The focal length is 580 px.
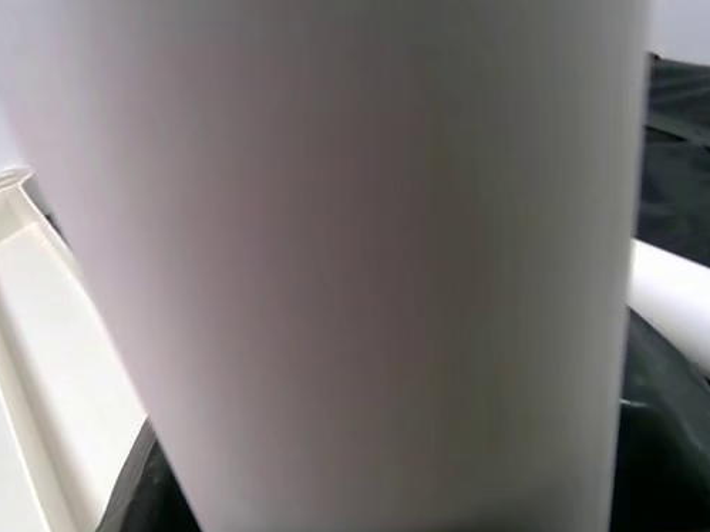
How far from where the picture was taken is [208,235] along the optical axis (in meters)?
0.051

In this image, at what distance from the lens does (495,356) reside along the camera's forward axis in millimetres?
57

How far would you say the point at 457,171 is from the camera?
4.9 cm

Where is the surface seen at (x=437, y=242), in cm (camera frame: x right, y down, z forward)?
(0.7, -0.2, 5.2)

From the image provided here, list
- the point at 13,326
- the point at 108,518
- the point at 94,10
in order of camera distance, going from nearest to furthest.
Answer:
the point at 94,10 < the point at 108,518 < the point at 13,326

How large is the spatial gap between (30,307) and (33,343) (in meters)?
0.039

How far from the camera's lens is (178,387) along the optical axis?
0.199 feet

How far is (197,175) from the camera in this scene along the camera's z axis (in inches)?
1.92

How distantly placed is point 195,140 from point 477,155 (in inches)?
0.94

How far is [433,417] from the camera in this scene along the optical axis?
0.194 feet

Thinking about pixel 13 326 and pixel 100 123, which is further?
pixel 13 326

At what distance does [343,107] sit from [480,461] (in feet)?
0.131

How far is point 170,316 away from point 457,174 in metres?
0.031

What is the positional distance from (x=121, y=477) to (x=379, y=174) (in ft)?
0.161

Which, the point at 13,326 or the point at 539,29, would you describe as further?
the point at 13,326

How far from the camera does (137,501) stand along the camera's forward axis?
6.6 centimetres

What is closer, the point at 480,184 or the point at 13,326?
the point at 480,184

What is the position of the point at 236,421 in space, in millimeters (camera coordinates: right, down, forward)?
(-12, 16, 60)

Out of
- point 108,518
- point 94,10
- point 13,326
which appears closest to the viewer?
point 94,10

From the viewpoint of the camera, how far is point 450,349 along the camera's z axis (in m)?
0.056

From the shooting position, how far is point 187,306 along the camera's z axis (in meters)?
0.055

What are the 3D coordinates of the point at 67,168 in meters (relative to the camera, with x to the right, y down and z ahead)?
(-0.027, -0.009, 0.052)
